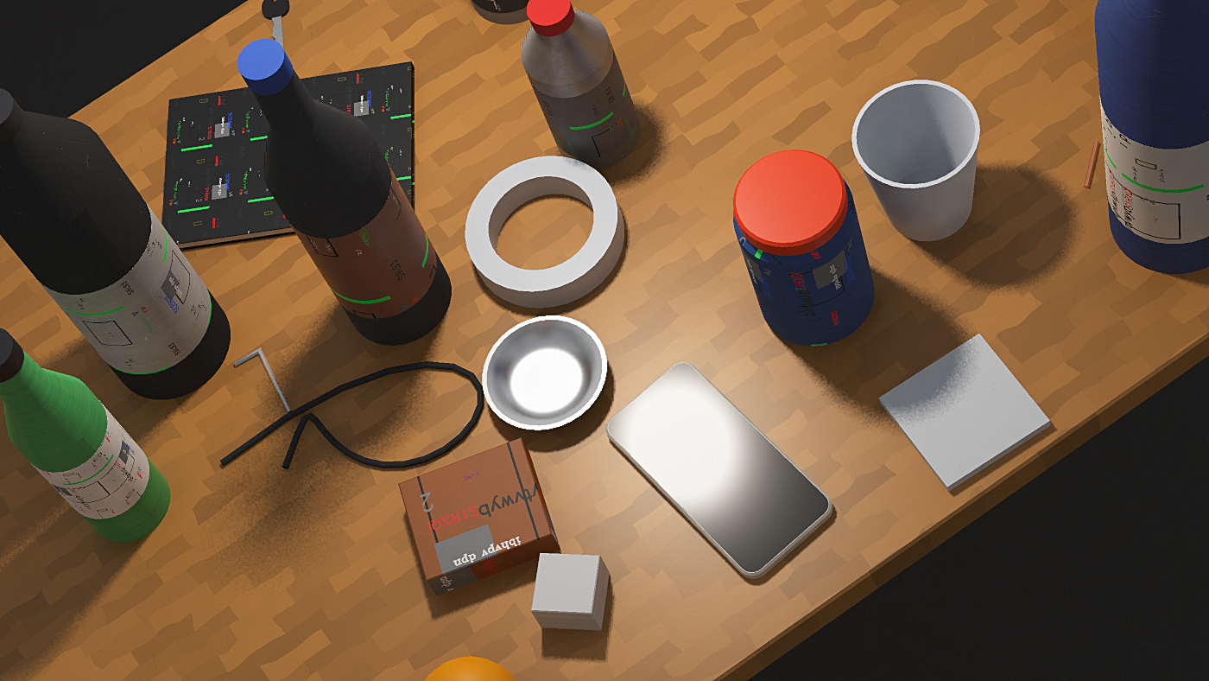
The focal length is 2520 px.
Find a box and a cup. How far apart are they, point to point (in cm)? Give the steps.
Box: at (478, 517), depth ≈ 165.8 cm
Cup: at (918, 152), depth ≈ 172.3 cm
Offset in the image plane ≈ 38.5 cm
Depth offset = 172.3 - 165.8 = 6.5 cm
Distance = √(offset in the image plane² + depth offset²) = √(38.5² + 6.5²) = 39.0 cm
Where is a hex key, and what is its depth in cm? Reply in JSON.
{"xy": [269, 373], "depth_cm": 177.3}
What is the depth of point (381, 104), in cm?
185.5
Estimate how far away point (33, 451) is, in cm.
161.7
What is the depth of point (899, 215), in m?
1.684
